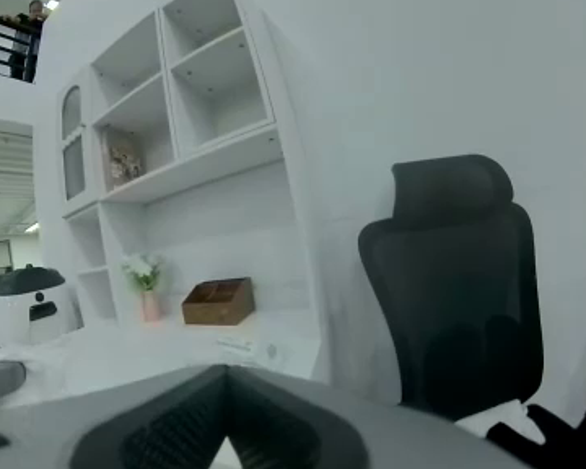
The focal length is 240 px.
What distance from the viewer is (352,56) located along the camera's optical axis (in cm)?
72.3

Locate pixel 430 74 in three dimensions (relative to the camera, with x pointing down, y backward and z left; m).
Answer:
(-0.489, -0.674, -0.442)

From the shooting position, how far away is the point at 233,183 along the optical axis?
83.2 centimetres

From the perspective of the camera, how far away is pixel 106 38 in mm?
956

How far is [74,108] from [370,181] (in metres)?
1.188

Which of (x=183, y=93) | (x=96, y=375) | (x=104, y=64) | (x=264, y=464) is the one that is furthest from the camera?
(x=104, y=64)

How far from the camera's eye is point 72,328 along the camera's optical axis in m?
0.923

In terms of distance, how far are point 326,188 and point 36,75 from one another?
2561mm

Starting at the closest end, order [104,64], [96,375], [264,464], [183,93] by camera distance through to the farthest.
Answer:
[264,464], [96,375], [183,93], [104,64]

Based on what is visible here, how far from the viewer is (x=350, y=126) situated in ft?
2.437

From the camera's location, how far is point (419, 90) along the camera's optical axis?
0.687m

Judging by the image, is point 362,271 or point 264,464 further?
point 362,271

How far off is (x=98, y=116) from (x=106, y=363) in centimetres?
85.2

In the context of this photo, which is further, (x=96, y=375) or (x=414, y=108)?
(x=414, y=108)

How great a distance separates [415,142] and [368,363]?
0.694 m

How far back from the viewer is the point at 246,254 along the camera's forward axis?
0.830 meters

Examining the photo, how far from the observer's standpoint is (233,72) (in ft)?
2.347

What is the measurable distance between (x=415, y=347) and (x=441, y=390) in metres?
0.129

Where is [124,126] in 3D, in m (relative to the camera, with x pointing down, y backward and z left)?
(-0.447, -0.788, 0.645)

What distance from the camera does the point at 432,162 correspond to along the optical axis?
0.630 meters

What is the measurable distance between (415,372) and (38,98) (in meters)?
2.755

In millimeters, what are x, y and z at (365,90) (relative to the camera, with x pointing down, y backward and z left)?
(-447, -725, -239)

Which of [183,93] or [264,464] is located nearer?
[264,464]
